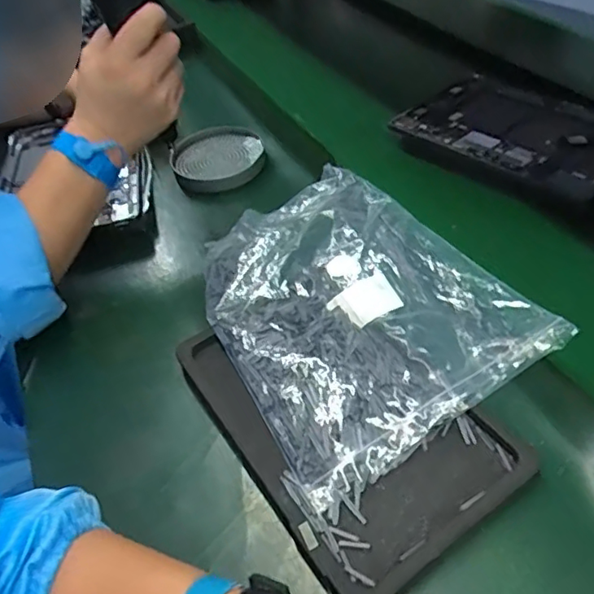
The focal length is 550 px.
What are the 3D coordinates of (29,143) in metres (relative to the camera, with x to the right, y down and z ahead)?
(-0.342, -0.196, 0.697)

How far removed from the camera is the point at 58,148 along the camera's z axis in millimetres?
482

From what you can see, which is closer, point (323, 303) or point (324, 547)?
point (324, 547)

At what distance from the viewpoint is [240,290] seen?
468 millimetres

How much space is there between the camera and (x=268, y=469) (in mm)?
375

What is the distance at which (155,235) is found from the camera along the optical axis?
0.600 m

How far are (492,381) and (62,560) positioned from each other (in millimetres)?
291

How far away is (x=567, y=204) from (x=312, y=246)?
261 millimetres

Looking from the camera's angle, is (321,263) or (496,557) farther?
(321,263)

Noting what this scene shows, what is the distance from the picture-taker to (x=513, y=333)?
0.414m

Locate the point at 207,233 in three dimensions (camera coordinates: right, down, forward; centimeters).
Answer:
(-9.8, -6.9, 59.3)

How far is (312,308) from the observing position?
1.539 feet

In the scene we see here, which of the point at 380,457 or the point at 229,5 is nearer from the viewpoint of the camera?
the point at 380,457

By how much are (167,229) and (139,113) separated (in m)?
0.149

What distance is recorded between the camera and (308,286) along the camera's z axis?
489 millimetres

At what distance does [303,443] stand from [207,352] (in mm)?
126

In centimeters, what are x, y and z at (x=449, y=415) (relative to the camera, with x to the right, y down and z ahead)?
(10.7, 8.3, 38.1)

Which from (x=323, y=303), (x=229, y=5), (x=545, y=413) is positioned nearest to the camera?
(x=545, y=413)

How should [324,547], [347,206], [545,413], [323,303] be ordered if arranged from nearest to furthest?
[324,547], [545,413], [323,303], [347,206]

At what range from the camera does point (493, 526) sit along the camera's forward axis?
34.8cm

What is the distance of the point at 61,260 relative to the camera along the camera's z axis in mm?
529

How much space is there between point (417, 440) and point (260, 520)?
0.119 m

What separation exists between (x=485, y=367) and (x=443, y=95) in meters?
0.460
